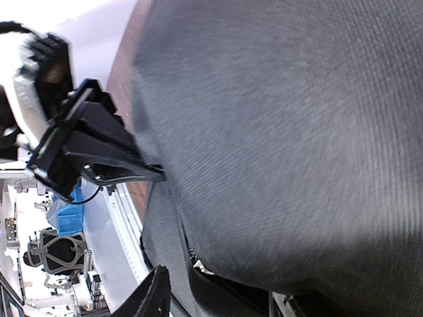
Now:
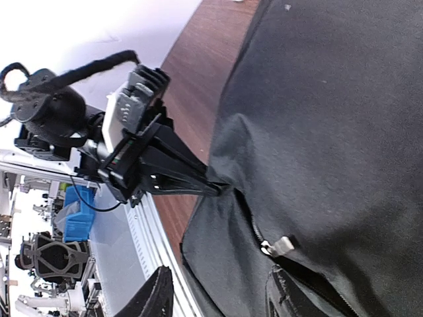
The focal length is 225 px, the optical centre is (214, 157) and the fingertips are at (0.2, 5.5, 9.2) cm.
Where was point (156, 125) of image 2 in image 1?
[84, 104]
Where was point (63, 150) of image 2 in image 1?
[3, 152]
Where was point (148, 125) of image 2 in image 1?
[74, 106]
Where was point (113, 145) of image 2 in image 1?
[37, 137]
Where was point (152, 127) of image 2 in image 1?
[79, 107]
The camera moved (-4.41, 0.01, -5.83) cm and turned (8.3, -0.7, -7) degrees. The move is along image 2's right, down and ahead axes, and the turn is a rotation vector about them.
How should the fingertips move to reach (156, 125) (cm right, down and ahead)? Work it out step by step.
Same point in image 1: (84, 104)
Lens distortion: too large to triangulate
Depth ≈ 21.6 cm
Right of the camera = (x - centre x) × depth / focal length = (156 - 214) × 21.6 / 225 = -5.6 cm
Down from the camera = (y - centre y) × depth / focal length = (125 - 157) × 21.6 / 225 = -3.1 cm
From the fingertips = (right, down, depth) - fingertips = (-5.6, -3.1, 21.6) - (0.2, 5.5, 9.2) = (-5.8, -8.6, 12.4) cm
Between the fingers? no
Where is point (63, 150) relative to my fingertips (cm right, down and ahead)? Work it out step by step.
Same point in image 1: (3, 152)
Lens distortion: too large to triangulate
Depth ≈ 24.2 cm
Right of the camera ≈ -19.3 cm
Down from the camera ≈ -0.8 cm
From the fingertips = (right, down, depth) - fingertips = (-19.3, -0.8, 24.2) - (0.2, 5.5, 9.2) = (-19.5, -6.3, 15.0) cm
Between the fingers? no
